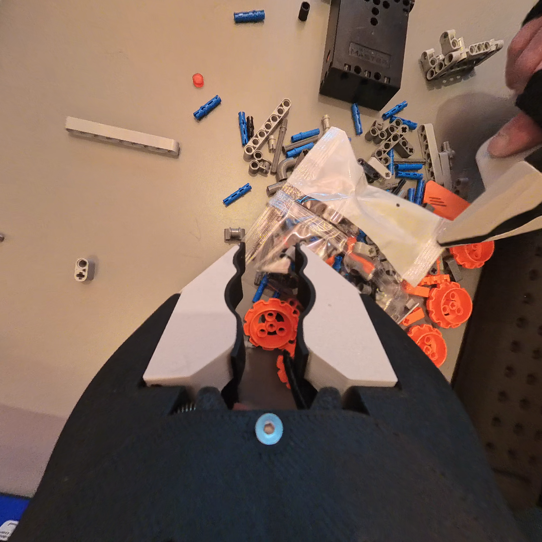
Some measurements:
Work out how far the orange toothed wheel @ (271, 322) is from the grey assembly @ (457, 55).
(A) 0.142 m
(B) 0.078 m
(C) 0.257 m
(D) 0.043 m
C

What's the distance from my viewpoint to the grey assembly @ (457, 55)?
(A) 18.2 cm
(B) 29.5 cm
A

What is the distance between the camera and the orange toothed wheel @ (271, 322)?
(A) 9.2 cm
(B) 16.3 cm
B

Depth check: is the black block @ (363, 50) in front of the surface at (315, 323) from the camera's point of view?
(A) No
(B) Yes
A

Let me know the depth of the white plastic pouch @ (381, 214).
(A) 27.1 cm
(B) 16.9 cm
B

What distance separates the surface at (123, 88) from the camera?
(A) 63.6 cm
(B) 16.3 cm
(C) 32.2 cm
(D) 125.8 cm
B

